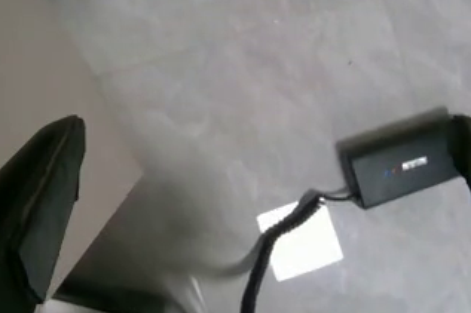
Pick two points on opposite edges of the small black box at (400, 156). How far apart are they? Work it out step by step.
True size ≈ 12.0 cm
Edge pixels: (390, 125), (413, 192)
Size in pixels = √((413 − 390)² + (192 − 125)²) = 71 px
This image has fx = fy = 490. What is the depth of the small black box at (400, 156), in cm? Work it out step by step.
Distance from the camera = focal length × true size / size in pixels = 490 × 12.0 / 71 = 82.8 cm
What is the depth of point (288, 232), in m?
0.829
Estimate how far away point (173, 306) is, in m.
0.842
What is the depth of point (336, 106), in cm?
82.8
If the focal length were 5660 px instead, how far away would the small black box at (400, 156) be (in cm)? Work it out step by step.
Distance from the camera = focal length × true size / size in pixels = 5660 × 12.0 / 71 = 956.6 cm
